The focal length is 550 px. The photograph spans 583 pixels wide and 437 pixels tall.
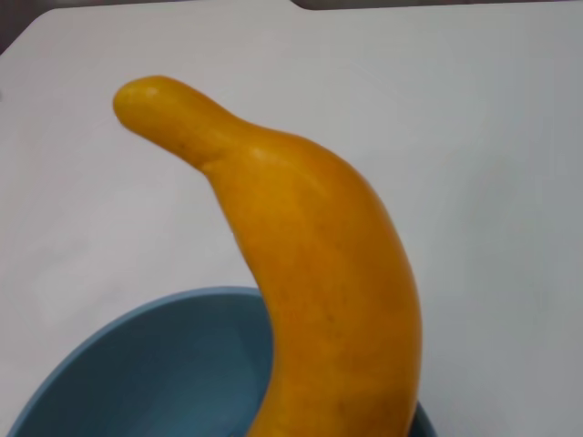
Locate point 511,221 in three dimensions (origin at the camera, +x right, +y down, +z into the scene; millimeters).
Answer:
(119, 1, 309)

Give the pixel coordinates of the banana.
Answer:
(319, 265)

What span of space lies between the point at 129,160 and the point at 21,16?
0.398 meters

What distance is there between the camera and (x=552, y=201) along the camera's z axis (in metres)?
0.309

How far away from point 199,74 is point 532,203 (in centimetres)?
30.0

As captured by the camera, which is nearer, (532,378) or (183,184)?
(532,378)

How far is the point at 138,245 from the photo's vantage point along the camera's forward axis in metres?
0.383

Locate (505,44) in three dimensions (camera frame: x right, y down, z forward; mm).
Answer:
(146, -124, 393)

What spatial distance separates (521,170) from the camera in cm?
32.6

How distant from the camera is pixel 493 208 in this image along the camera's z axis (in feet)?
1.040

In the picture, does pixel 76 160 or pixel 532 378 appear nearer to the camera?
pixel 532 378

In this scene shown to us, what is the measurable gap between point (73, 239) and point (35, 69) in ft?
0.909

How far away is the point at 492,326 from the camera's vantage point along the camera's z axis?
0.280 metres

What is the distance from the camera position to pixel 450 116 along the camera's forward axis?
0.367 metres

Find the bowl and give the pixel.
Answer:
(155, 365)

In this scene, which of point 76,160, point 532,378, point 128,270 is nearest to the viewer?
point 532,378

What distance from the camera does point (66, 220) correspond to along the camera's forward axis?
0.425 metres

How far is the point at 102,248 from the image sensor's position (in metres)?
0.394

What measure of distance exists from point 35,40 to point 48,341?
1.377ft
